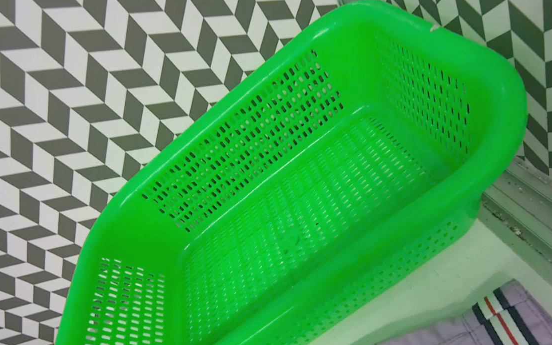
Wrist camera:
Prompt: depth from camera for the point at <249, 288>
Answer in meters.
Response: Roughly 0.324 m.

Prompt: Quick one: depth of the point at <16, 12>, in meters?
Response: I'd say 0.301 m.

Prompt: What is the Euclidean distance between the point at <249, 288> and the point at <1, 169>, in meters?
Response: About 0.279 m.

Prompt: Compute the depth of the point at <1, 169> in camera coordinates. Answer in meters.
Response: I'd say 0.354 m.

